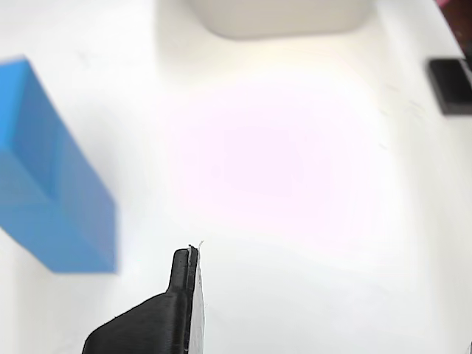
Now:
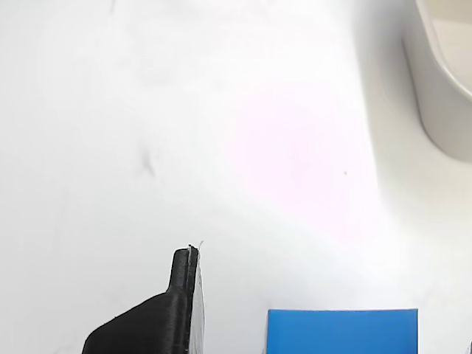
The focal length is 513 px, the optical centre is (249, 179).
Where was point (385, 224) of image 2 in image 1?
[159, 77]
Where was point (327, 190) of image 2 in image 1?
[116, 60]
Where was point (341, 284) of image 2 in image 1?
[114, 122]
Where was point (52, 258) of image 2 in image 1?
out of view
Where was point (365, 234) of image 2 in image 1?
[140, 85]
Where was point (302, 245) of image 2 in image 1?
[89, 99]
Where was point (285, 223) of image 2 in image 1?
[80, 86]
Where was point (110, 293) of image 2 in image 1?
out of view
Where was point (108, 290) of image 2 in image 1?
out of view
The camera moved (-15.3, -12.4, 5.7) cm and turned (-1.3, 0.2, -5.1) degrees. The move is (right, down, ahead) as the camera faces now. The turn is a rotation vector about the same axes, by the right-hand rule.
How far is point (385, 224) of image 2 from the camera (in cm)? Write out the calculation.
Same point in image 1: (159, 77)
Lens distortion: too large to triangulate
Depth ≈ 32.4 cm
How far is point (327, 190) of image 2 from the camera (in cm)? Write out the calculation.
Same point in image 1: (116, 60)
Lens distortion: too large to triangulate
Depth ≈ 33.5 cm
